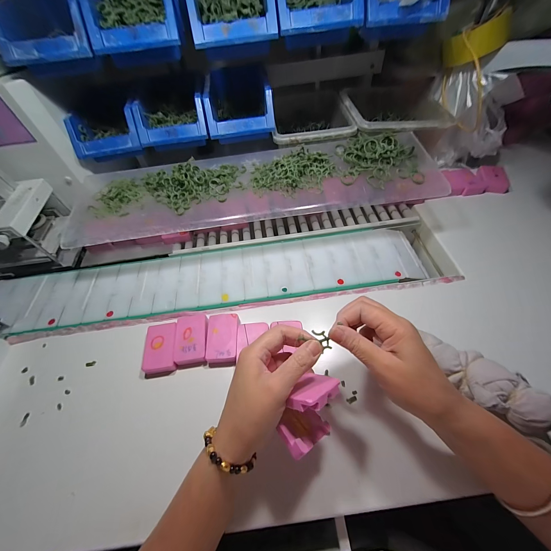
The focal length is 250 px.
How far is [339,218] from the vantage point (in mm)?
516

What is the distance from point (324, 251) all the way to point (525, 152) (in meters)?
0.578

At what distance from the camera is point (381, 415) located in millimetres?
306

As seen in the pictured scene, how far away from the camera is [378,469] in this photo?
276 millimetres

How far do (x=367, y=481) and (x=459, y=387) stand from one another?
5.78 inches

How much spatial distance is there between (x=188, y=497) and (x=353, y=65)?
2.555 ft

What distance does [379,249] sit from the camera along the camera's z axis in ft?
1.467

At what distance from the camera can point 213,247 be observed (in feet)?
1.607

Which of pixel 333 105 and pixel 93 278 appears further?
pixel 333 105

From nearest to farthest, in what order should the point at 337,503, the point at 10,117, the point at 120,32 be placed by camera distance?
the point at 337,503 < the point at 120,32 < the point at 10,117

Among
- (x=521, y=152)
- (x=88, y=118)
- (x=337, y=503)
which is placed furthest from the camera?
(x=521, y=152)

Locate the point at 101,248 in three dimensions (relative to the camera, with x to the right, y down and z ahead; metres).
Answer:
(-0.357, -0.055, 0.512)

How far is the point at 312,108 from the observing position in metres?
0.606

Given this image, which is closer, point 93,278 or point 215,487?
point 215,487

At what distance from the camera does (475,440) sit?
20.6 centimetres

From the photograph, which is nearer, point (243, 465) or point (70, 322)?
point (243, 465)

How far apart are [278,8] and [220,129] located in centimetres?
18.7

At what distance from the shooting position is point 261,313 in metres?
0.399

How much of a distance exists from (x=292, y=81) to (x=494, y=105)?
41.5 cm

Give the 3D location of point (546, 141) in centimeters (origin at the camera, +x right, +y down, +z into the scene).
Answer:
(70.5, -35.0, 65.2)

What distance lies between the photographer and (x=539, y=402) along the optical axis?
250 millimetres

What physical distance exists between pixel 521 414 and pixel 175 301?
45.6 cm

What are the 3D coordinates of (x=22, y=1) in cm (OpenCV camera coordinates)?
(-38.6, -41.8, 38.1)
